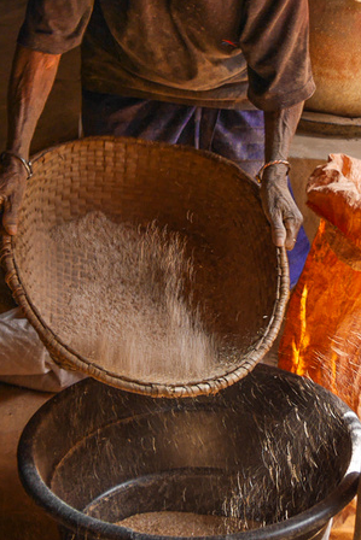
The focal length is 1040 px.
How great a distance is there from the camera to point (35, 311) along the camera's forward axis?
6.46 ft

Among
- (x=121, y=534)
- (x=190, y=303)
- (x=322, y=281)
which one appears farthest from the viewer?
(x=322, y=281)

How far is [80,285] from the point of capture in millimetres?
2293

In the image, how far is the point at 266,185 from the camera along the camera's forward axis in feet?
6.98

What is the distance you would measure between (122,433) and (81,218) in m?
0.55

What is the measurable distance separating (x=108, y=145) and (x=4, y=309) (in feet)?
3.52

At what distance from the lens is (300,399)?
2.42m

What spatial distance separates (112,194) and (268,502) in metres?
0.83

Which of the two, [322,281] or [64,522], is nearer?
[64,522]

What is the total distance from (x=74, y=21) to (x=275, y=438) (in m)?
1.08

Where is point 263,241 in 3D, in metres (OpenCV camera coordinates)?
(0.17, -0.06, 2.12)

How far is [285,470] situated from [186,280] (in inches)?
21.3

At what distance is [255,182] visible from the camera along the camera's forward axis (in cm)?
213

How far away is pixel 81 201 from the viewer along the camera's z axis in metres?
2.30

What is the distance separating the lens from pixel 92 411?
242 cm

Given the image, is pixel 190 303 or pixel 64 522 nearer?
pixel 64 522

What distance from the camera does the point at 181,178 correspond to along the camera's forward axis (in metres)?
2.29

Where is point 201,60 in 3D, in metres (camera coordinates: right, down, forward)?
(0.05, -0.47, 2.29)

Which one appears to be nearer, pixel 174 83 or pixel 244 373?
pixel 244 373

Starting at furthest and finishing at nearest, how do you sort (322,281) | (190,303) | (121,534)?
(322,281)
(190,303)
(121,534)

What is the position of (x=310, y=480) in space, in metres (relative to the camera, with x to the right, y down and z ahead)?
(0.30, 0.47, 2.43)

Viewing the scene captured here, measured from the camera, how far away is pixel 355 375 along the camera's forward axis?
108 inches

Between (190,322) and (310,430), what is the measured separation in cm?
40
